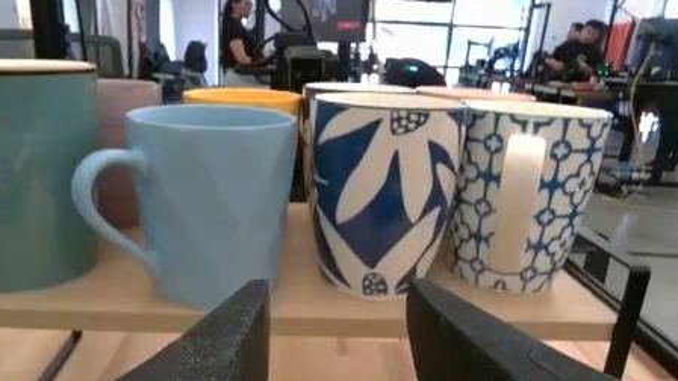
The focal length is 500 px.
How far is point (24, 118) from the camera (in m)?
0.25
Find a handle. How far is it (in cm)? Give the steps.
Location: (524, 154)
Edges: (498, 200), (537, 207)
Span in the image = √((537 - 498)² + (207 - 200)²) = 40 px
Actual span ≈ 2.1 cm
Depth = focal length × actual span / span in the image = 500 × 2.1 / 40 = 26.2 cm
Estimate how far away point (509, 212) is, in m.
0.27
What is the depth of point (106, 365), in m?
0.43
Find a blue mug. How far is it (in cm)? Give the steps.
Location: (208, 154)
Edges: (73, 183), (285, 217)
Span in the image = √((285 - 73)² + (217 - 183)²) = 215 px
Actual span ≈ 10.7 cm
Depth = focal length × actual span / span in the image = 500 × 10.7 / 215 = 24.9 cm
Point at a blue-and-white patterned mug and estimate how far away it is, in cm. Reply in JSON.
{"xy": [386, 136], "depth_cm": 23.9}
